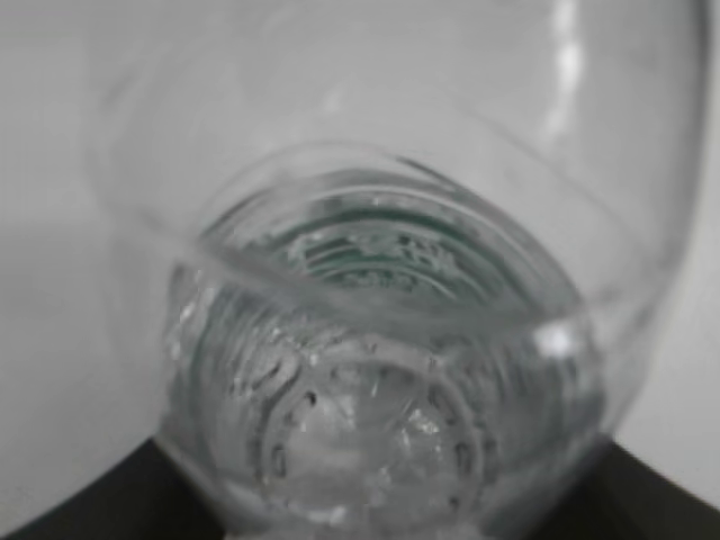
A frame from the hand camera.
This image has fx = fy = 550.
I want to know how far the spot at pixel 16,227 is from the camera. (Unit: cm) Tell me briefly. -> About 20.6 centimetres.
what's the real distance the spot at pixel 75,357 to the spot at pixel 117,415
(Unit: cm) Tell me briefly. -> Roughly 2.6 centimetres.
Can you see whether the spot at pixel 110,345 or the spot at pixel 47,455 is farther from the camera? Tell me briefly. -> The spot at pixel 110,345 is further.
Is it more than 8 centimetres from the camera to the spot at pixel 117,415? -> Yes.
